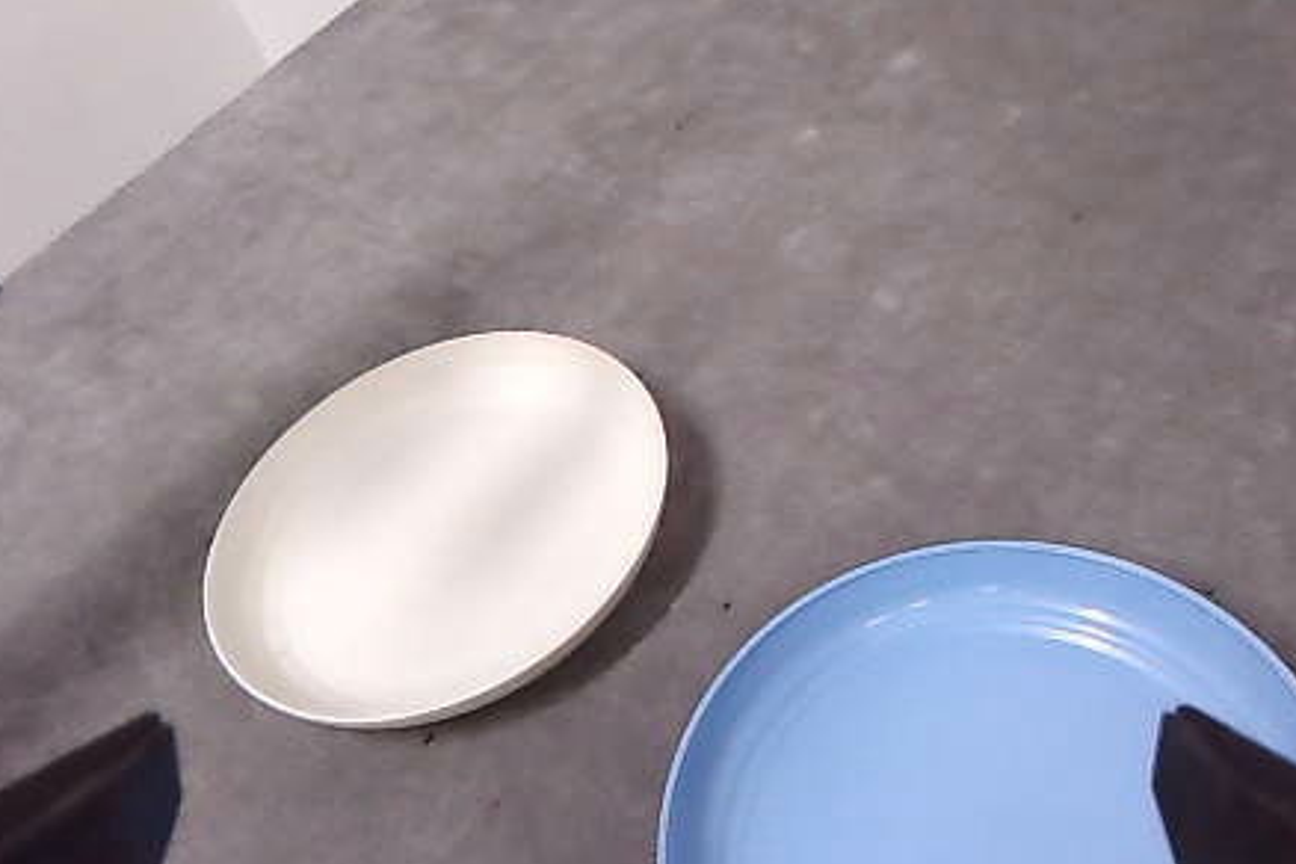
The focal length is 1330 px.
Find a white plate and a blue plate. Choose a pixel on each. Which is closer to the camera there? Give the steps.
White plate: pixel (439, 531), depth ≈ 56.3 cm
Blue plate: pixel (998, 838), depth ≈ 40.7 cm
Comparison: 40.7 < 56.3
Answer: blue plate
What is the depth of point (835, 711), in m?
0.442
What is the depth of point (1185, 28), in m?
0.655
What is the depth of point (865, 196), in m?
0.637
